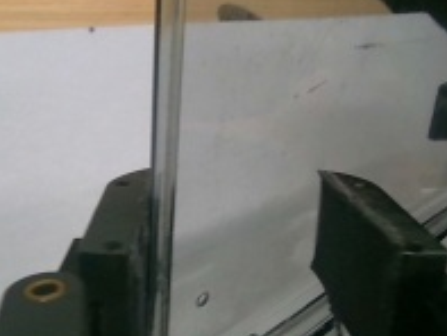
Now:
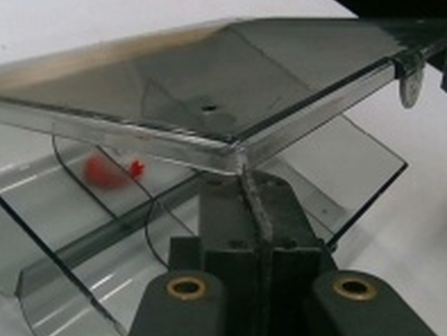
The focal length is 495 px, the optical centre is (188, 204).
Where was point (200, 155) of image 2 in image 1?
moved
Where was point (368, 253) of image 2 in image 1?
out of view
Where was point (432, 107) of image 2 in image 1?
out of view
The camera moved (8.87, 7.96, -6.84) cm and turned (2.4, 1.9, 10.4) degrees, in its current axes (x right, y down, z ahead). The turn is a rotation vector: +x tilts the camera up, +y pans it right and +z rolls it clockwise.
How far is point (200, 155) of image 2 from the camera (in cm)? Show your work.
Same point in image 1: it moved, so can't triangulate
Depth by eye ≈ 9.5 cm
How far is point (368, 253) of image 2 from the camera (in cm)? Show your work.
Same point in image 1: out of view, so can't triangulate
Depth by eye ≈ 26.0 cm
